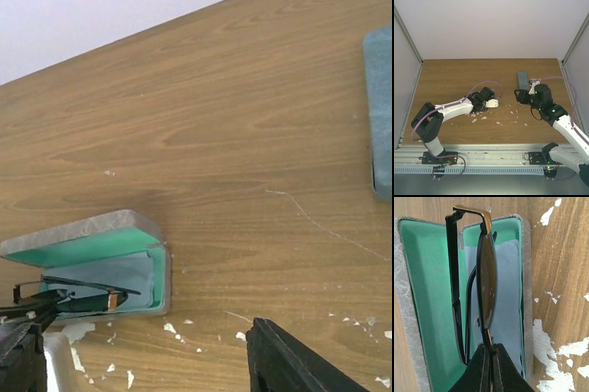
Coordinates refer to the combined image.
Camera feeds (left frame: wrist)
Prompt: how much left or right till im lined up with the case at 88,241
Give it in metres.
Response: left: 0.052 metres

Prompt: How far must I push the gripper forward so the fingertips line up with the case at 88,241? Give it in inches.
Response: about 8.9 inches

